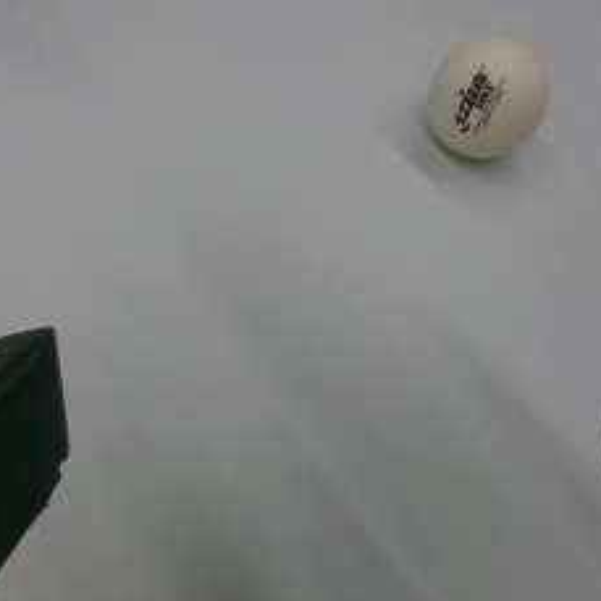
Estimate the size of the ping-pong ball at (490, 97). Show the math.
Physical size: about 3.8 cm
Edges: (429, 97), (547, 97)
Apparent size = 547 - 429 = 118 px
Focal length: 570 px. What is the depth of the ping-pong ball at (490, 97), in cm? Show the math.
Depth = focal length * physical size / apparent size = 570 * 3.8 / 118 = 18.4 cm
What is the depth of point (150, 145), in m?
0.189
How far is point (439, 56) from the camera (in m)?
0.237
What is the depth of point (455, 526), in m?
0.144
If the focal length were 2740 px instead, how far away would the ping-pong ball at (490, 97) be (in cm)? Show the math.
Depth = focal length * physical size / apparent size = 2740 * 3.8 / 118 = 88.2 cm
